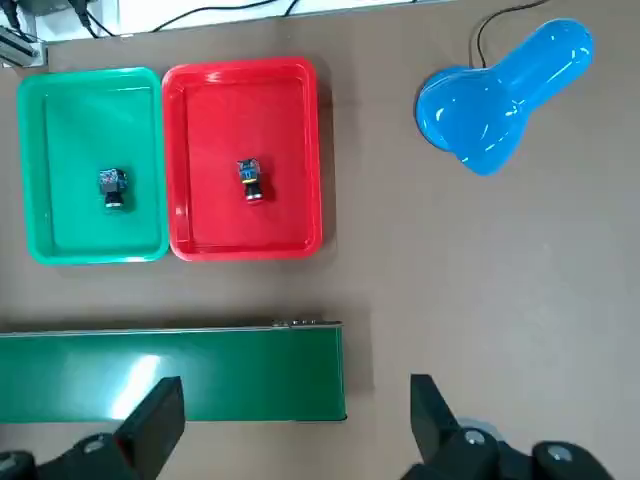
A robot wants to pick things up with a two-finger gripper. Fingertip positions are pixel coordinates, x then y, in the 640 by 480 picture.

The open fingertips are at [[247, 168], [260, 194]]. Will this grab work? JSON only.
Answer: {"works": false, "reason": "too_narrow"}

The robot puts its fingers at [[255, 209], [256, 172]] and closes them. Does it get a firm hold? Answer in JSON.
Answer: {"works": false, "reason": "finger_hits_object"}

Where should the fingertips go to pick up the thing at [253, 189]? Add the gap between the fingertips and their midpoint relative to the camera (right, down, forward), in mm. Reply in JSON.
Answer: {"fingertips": [[239, 184], [268, 178]], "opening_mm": 51, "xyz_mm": [-115, -103, 665]}

